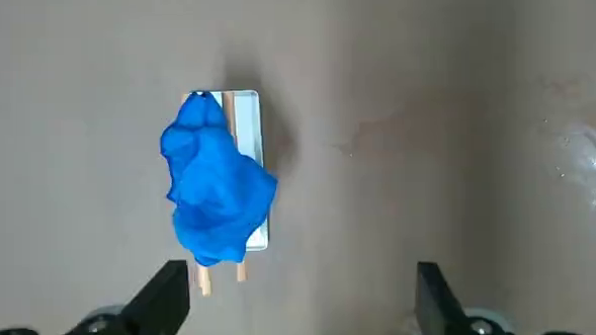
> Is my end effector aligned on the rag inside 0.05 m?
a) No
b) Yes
a
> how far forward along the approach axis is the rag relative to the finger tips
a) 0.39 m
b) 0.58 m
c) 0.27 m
c
